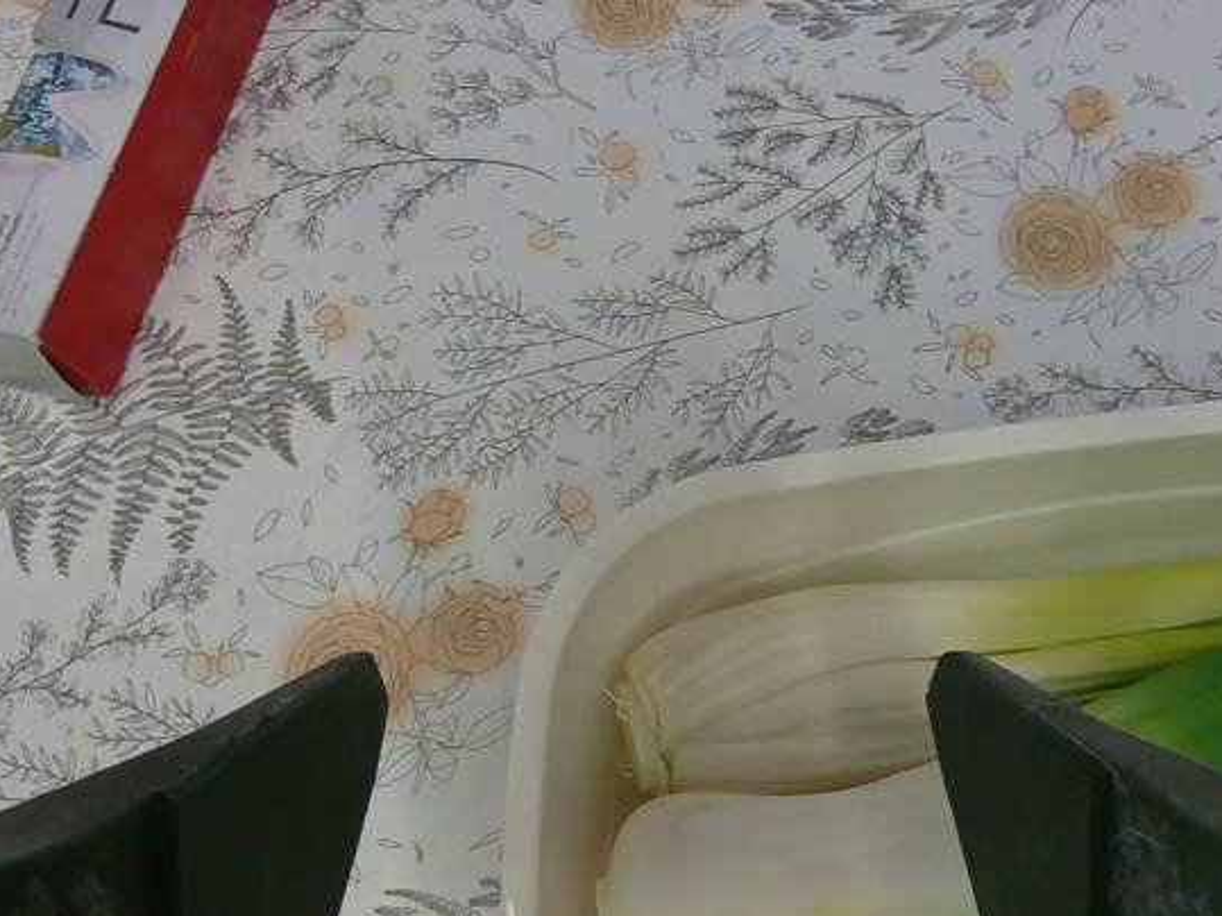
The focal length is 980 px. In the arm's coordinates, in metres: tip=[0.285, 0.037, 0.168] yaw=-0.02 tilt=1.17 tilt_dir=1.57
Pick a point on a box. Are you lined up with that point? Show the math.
Box: at (39, 270)
Where the gripper would land, going straight down: (676, 748)
Error right in the image: about -0.193 m
Error up in the image: about 0.143 m
Image right, in the arm's axes = (cos(yaw), sin(yaw)) = (cos(-0.02), sin(-0.02)) = (1.000, -0.020)
Image up, in the arm's axes = (-sin(yaw), cos(yaw)) = (0.020, 1.000)
Move = error right * image right + error up * image up = -0.193 * (1.000, -0.020) + 0.143 * (0.020, 1.000) = (-0.190, 0.147) m
Goal = tip + move = (0.285, 0.037) + (-0.190, 0.147) = (0.095, 0.184) m
Length of the move = sqrt((-0.190)^2 + 0.147^2) = 0.240 m
Lined up (within 0.02 m)? 0.240 >= 0.02, so no
